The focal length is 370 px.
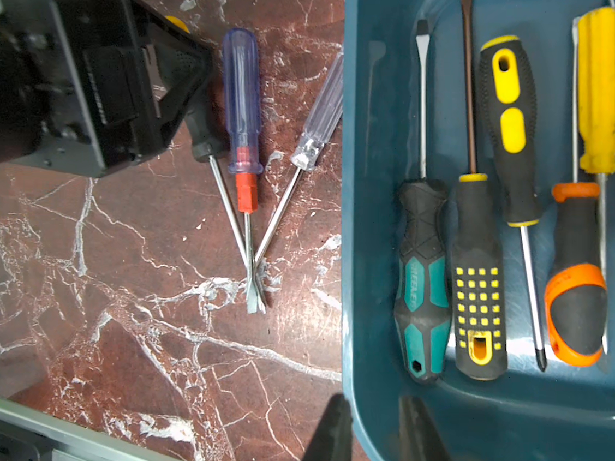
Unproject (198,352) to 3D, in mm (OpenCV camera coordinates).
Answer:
(-75, 81, 290)

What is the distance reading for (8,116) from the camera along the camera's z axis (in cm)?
15.5

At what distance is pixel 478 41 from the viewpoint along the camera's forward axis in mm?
174

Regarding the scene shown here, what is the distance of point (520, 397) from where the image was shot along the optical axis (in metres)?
0.184

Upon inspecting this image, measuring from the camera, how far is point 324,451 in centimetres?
7.7

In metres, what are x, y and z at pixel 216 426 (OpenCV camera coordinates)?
(-0.062, 0.131, 0.291)

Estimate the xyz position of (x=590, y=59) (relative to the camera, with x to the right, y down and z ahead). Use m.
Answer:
(0.126, -0.071, 0.141)

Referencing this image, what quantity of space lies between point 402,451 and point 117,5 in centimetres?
18.5

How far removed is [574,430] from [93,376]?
349 millimetres

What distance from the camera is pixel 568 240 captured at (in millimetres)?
154

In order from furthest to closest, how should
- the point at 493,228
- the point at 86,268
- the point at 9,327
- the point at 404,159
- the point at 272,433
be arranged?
the point at 9,327 > the point at 86,268 > the point at 272,433 > the point at 404,159 > the point at 493,228

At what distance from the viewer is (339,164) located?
0.223 m

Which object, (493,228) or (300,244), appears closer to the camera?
(493,228)

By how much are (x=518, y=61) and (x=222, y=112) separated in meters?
0.182

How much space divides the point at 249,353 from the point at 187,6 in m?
0.224

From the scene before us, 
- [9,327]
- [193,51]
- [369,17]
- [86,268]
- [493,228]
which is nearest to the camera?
[369,17]

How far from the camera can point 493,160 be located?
166 millimetres

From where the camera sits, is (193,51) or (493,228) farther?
(193,51)

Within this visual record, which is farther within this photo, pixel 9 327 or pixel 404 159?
pixel 9 327

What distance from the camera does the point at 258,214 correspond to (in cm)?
25.3

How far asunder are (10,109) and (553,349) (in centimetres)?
24.6

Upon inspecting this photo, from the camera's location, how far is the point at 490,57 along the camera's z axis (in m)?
0.153

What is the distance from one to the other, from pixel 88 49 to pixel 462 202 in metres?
0.170
